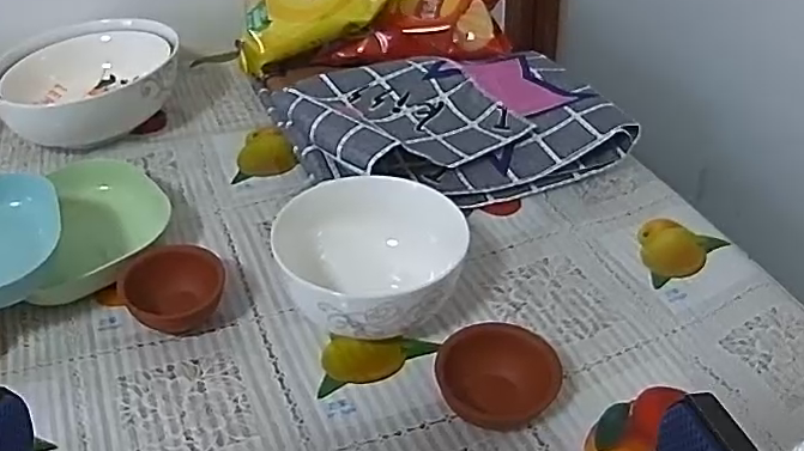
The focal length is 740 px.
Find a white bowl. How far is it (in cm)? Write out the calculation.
Position in the image: (367, 253)
Opposite edges: (274, 257), (464, 257)
Size in pixels = 464 - 274 = 190 px
Actual size ≈ 11.9 cm
Depth = focal length × actual size / size in pixels = 740 × 11.9 / 190 = 46.3 cm
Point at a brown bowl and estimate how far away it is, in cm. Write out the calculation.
Position in the image: (500, 376)
Opposite edges: (436, 376), (562, 376)
Size in pixels = 562 - 436 = 126 px
Actual size ≈ 7.2 cm
Depth = focal length × actual size / size in pixels = 740 × 7.2 / 126 = 42.3 cm
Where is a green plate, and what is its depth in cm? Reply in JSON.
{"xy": [114, 208], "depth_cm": 58.2}
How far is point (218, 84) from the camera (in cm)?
75.9
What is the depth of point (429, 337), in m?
0.459
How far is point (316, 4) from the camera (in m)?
0.715
